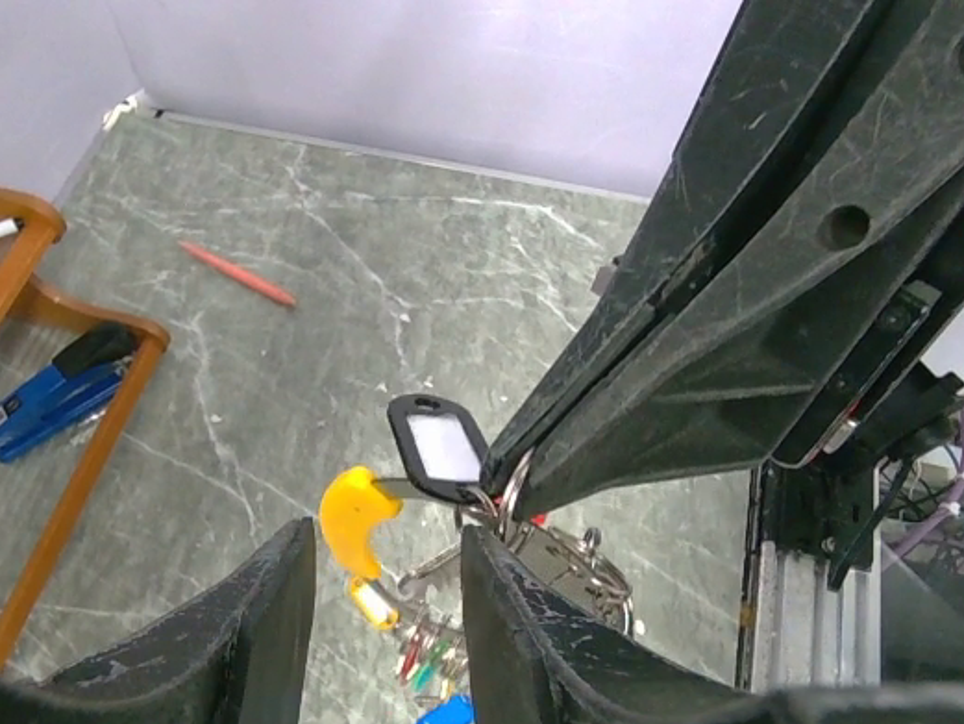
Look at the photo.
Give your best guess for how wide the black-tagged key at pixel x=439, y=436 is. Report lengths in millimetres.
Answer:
I'd estimate 20 millimetres.
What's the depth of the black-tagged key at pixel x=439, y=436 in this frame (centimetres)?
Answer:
The black-tagged key at pixel x=439, y=436 sits about 17.0 centimetres away.
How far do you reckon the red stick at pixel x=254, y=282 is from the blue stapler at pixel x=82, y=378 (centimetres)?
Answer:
approx 18.3 centimetres
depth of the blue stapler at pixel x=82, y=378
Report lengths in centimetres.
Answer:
I'd estimate 61.0 centimetres.
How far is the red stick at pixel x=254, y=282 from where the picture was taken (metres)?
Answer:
0.692 metres or so.
